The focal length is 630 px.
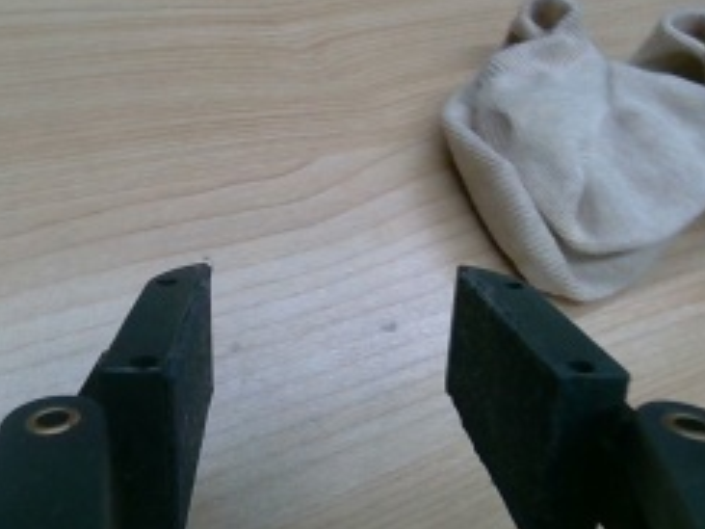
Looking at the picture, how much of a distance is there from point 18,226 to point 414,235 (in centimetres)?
10.3

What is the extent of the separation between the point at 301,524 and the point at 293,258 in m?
0.065

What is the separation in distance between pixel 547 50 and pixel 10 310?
164mm

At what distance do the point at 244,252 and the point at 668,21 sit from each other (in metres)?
0.152

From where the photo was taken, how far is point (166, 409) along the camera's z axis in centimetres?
7.1

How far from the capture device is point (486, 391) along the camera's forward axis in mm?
92

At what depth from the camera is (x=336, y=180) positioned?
179 millimetres

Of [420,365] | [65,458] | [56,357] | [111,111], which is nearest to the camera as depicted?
[65,458]

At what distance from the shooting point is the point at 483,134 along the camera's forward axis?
0.592 ft

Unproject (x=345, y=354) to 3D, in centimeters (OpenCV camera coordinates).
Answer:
(-0.2, 2.1, 14.8)

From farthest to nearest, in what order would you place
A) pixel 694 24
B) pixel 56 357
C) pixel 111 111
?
1. pixel 694 24
2. pixel 111 111
3. pixel 56 357

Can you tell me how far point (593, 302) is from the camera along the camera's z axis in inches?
6.90

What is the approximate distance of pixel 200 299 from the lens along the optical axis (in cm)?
9.4

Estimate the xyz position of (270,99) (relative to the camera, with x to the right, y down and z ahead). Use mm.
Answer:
(-26, -50, 191)

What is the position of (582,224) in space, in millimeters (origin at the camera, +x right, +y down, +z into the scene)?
(58, -10, 169)

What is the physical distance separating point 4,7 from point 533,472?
0.664 feet

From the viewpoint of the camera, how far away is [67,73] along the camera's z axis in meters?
0.178

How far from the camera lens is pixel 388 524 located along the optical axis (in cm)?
12.8

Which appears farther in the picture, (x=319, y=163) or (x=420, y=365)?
(x=319, y=163)

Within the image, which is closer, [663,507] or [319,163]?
[663,507]

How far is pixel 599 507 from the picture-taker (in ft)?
0.253

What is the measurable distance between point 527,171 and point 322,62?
0.078 meters

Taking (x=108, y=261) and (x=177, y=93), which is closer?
(x=108, y=261)
